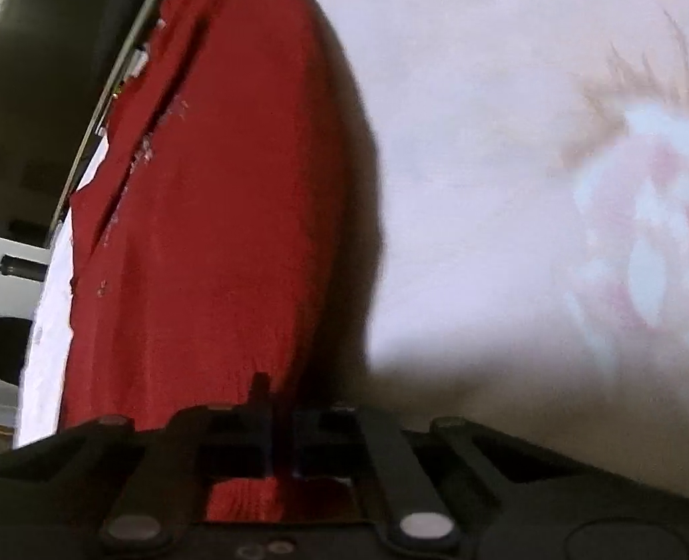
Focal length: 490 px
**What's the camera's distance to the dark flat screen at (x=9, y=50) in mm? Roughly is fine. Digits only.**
883

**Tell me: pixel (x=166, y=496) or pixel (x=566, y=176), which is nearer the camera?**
pixel (x=166, y=496)

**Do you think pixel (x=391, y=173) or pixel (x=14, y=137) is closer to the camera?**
pixel (x=391, y=173)

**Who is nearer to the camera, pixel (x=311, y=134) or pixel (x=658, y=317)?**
pixel (x=658, y=317)

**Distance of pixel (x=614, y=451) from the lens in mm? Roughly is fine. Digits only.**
81

